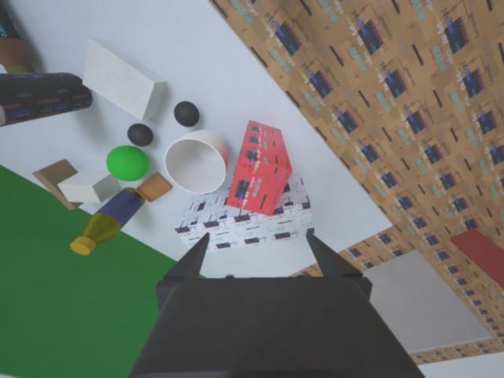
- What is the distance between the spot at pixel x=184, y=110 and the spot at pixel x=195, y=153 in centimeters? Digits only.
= 8
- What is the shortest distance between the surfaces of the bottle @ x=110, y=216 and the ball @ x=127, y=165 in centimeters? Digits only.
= 5
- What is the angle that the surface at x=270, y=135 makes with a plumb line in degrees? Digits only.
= 0
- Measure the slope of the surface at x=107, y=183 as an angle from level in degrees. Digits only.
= 90
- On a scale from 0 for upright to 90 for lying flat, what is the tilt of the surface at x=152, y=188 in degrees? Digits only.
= 90
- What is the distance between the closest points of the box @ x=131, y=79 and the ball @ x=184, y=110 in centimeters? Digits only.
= 3
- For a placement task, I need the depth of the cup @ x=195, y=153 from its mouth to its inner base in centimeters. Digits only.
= 9
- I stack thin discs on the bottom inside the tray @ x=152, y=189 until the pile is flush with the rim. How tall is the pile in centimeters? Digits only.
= 1
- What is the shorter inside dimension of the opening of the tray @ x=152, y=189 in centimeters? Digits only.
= 4
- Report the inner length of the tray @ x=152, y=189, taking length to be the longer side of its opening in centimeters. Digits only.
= 7
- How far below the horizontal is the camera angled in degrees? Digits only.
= 57
